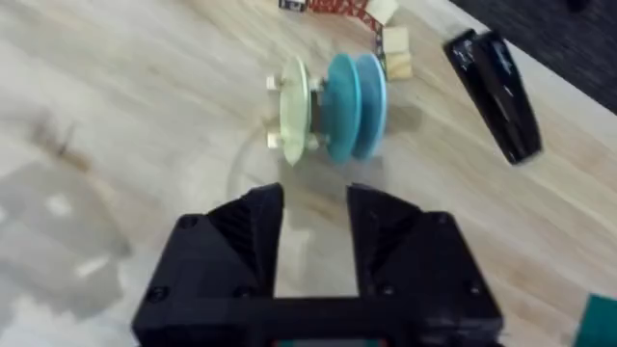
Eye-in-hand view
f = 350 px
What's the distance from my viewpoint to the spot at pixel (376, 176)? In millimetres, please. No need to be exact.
448 mm.
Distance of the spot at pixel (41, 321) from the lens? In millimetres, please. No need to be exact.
426 mm.
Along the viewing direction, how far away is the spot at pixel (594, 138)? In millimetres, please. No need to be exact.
472 mm.
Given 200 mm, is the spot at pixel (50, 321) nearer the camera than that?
No.
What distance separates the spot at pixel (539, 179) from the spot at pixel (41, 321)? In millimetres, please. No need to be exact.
654 mm.
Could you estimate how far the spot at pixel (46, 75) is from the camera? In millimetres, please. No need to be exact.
401 mm.
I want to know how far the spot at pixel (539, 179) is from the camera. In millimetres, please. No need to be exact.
470 mm.
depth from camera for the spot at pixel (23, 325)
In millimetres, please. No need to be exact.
424 mm.
